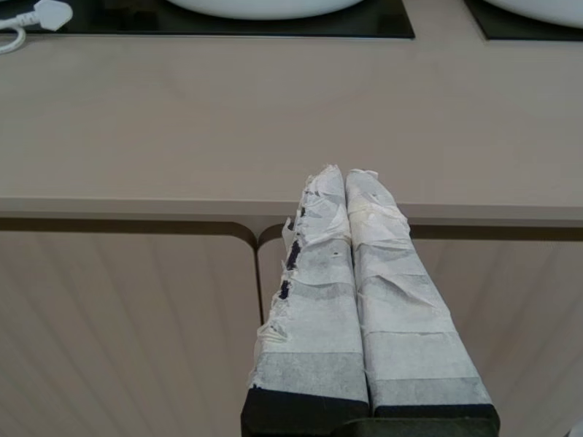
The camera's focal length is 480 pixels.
camera range to the cabinet doors at [55, 325]: 18.1 inches
depth to pixel [20, 165]: 14.6 inches
range to pixel [249, 178]: 14.2 inches
pixel [266, 62] depth estimate: 19.2 inches
farther object (pixel [206, 353] | pixel [562, 404]): pixel [562, 404]
3D dist pixel [20, 165] to the cabinet doors at [55, 325]: 6.7 inches
real distance pixel [206, 353] to pixel [562, 404]: 17.0 inches
